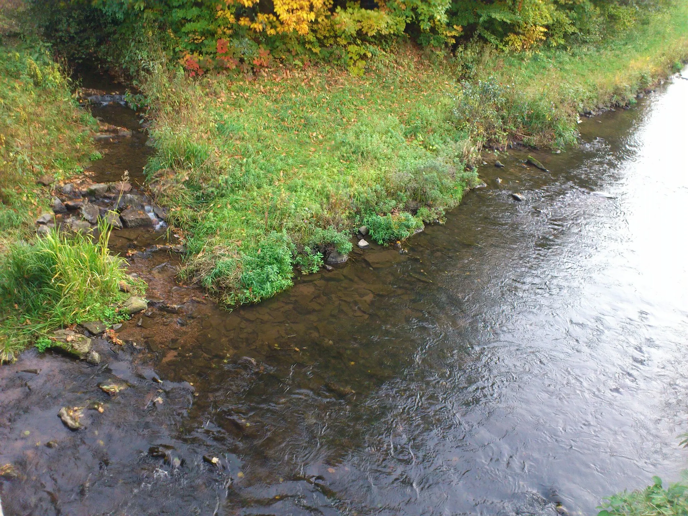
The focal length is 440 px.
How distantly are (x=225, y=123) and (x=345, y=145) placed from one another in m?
2.79

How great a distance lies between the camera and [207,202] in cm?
841

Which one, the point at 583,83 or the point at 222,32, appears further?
the point at 583,83

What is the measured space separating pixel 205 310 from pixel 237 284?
0.64m

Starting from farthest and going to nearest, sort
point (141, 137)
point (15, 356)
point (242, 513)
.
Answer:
1. point (141, 137)
2. point (15, 356)
3. point (242, 513)

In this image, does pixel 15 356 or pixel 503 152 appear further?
pixel 503 152

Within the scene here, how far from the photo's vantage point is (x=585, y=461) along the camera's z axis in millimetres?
4984

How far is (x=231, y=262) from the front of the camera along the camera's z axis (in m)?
7.09

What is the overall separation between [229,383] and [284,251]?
2.58 m

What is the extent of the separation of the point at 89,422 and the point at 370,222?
5748 millimetres

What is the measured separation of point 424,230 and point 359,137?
3.15 metres

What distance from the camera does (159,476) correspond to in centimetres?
442

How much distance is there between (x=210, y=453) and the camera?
4.68 m

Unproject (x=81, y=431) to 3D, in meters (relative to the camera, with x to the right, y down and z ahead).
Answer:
(-2.79, 1.85, 4.69)

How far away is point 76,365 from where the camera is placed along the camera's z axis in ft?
17.6

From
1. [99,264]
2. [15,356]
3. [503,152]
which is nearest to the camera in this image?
[15,356]

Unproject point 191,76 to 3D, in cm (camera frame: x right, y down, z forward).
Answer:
(-398, -472, 1150)

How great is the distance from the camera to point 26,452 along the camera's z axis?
4.40m

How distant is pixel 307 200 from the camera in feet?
27.8

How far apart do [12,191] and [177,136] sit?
3.00 meters

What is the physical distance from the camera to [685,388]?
603cm

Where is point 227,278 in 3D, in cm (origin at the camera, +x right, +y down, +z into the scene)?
(-184, 33, 697)

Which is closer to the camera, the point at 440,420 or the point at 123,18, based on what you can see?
the point at 440,420
